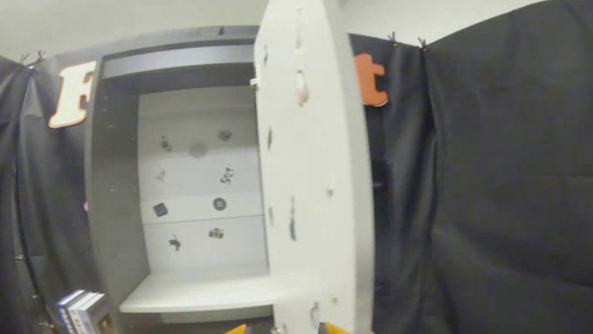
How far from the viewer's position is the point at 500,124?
82.2 centimetres

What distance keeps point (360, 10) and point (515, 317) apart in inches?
90.78

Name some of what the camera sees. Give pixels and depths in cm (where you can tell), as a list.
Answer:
- open cabinet door [315,181]
- small box [88,327]: 51.2 cm

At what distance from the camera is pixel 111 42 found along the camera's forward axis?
2.899 ft

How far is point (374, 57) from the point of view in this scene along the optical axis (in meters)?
1.129

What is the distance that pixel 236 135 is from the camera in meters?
0.826

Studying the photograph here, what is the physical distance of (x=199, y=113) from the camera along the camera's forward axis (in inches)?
31.78

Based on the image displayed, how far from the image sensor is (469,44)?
91.6cm

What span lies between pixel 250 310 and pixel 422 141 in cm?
98.2

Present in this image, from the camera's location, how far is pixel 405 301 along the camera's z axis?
107.5 cm

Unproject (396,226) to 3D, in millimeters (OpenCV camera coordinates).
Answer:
(400, 257, 1056)

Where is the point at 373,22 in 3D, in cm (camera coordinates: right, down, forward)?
(52.6, -118.8, 169.0)

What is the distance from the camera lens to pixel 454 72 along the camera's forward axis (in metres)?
1.015

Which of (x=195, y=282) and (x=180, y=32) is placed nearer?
(x=195, y=282)

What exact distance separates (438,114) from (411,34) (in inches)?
24.93

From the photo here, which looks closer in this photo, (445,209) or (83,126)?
(83,126)

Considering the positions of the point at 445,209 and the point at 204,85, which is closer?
the point at 204,85

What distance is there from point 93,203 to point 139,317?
1.160 ft
